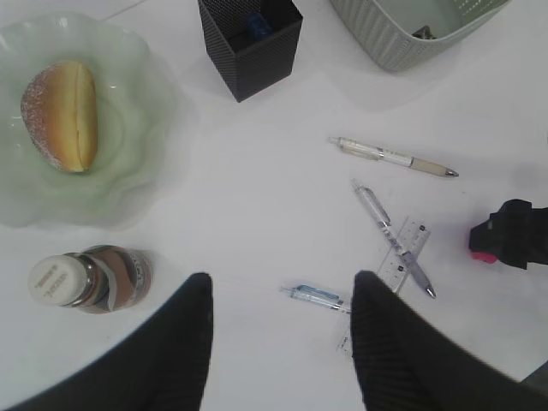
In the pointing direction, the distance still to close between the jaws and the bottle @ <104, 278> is 166 mm.
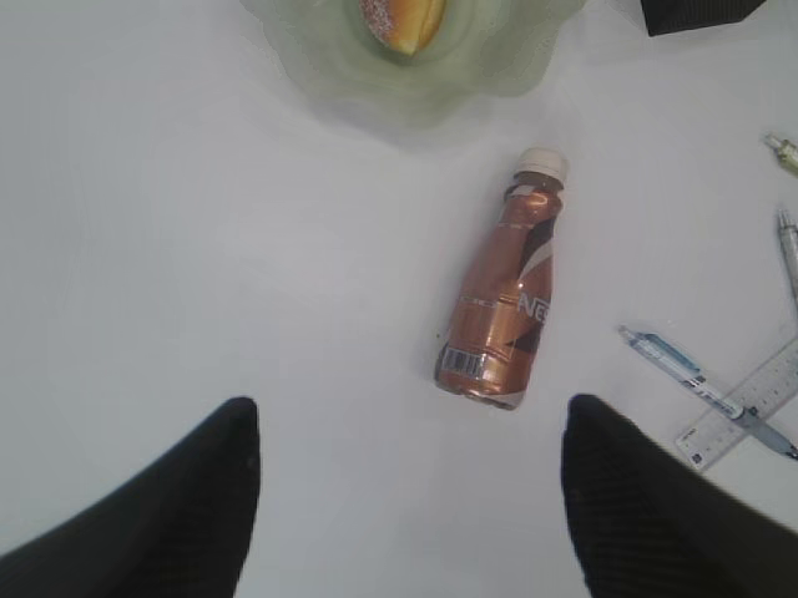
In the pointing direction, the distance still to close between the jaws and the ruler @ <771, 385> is 261 mm.
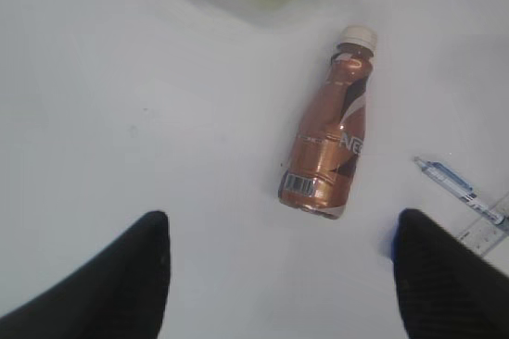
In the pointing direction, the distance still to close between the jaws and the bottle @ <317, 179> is 220 mm.
